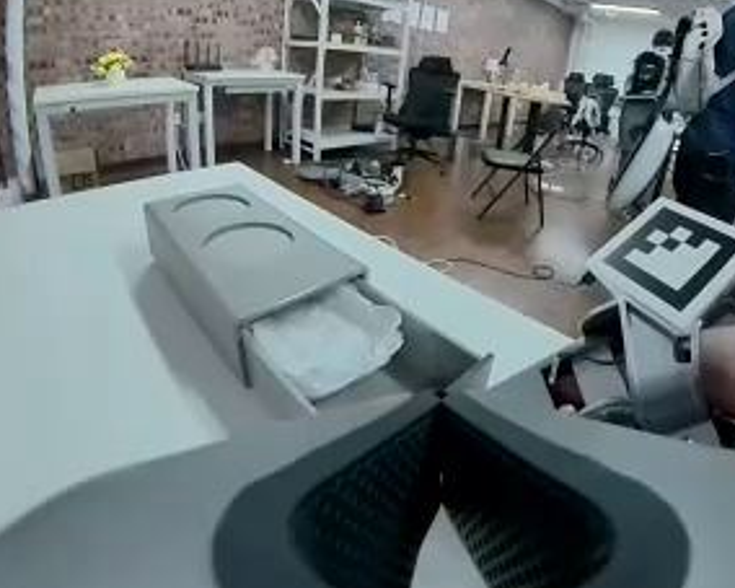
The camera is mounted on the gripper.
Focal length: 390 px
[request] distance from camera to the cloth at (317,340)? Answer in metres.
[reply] about 0.26 meters
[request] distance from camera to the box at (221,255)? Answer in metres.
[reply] about 0.30 meters
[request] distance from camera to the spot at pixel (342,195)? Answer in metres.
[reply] about 2.48 meters
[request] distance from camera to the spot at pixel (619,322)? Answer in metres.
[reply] about 0.16 meters
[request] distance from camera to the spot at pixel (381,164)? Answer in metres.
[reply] about 2.92 meters
